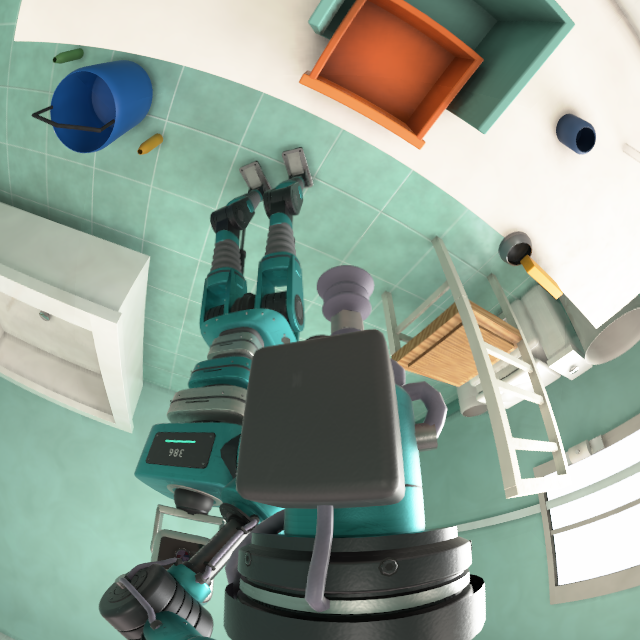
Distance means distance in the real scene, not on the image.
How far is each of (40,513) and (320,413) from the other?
127.61 inches

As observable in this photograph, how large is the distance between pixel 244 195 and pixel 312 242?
0.533 metres

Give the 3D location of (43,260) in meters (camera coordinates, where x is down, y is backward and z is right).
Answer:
(-0.283, -1.055, -1.313)

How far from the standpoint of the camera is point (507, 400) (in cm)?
184.5

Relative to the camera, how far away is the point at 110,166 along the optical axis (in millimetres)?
1177

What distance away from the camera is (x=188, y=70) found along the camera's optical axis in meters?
0.889

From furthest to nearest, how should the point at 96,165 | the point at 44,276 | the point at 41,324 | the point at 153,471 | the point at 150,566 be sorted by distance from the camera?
the point at 41,324 → the point at 96,165 → the point at 44,276 → the point at 153,471 → the point at 150,566

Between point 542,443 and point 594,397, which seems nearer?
point 542,443

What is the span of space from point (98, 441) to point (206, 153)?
8.582ft

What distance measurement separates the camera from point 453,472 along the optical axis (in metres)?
2.607

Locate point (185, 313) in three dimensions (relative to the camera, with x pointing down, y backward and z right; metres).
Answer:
(-0.044, -2.003, -0.919)

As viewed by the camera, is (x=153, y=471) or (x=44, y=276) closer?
(x=153, y=471)

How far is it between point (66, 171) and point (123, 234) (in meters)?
0.520

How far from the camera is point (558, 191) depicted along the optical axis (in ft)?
1.264

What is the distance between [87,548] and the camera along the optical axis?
159.6cm

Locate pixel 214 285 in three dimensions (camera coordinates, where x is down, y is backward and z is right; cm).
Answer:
(-9.7, -83.8, -29.5)

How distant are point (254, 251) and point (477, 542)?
2.902 meters

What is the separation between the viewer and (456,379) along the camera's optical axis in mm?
1581

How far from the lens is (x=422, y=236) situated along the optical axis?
1.510m

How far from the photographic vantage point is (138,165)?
3.924 feet

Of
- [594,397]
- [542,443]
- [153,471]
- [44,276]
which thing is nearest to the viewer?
[153,471]

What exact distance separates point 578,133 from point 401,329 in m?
1.322

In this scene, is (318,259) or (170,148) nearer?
(170,148)
